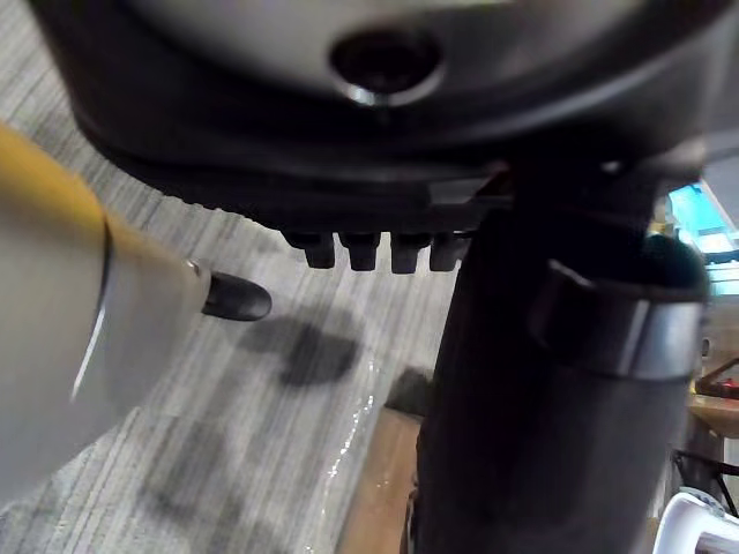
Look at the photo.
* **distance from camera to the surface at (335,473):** 65cm
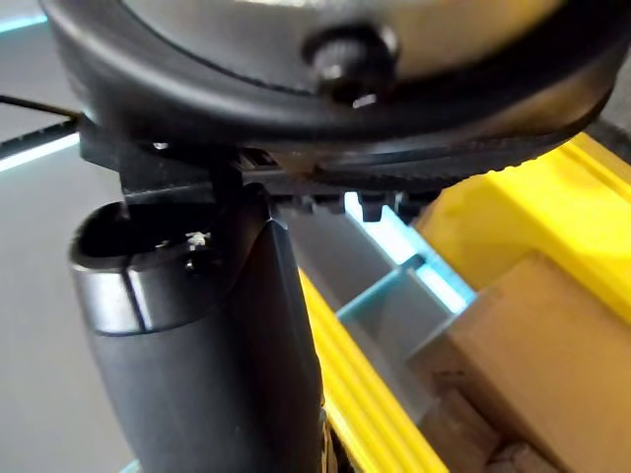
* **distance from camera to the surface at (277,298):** 7cm
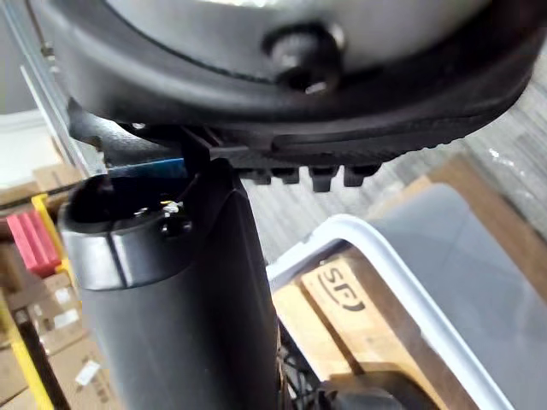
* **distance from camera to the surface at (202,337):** 6cm
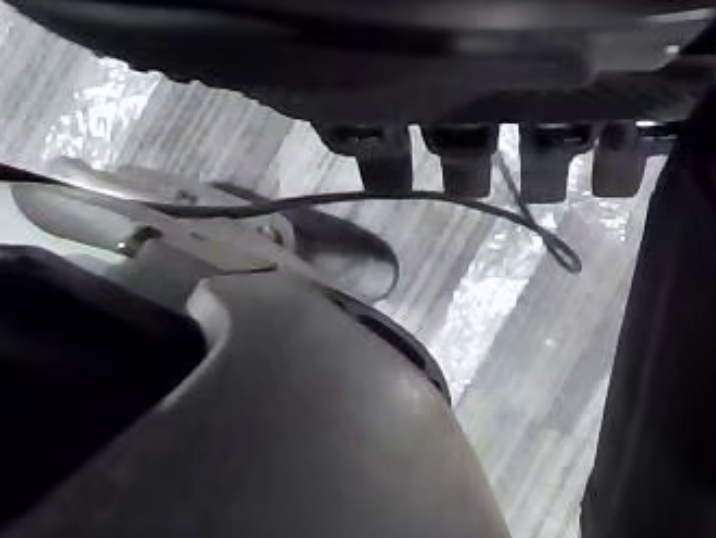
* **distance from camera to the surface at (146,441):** 8cm
